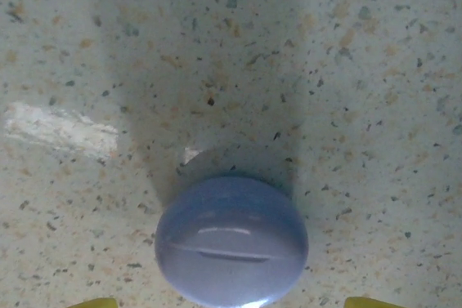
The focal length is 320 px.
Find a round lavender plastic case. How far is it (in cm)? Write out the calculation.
Position in the image: (231, 243)
Endpoints: (154, 243), (307, 243)
Apparent size = 307 - 154 = 153 px
Real size: about 4.8 cm
Distance from the camera = focal length * real size / apparent size = 320 * 4.8 / 153 = 10.0 cm
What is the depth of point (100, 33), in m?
0.08
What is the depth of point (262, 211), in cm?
9.2
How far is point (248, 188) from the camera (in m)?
0.10
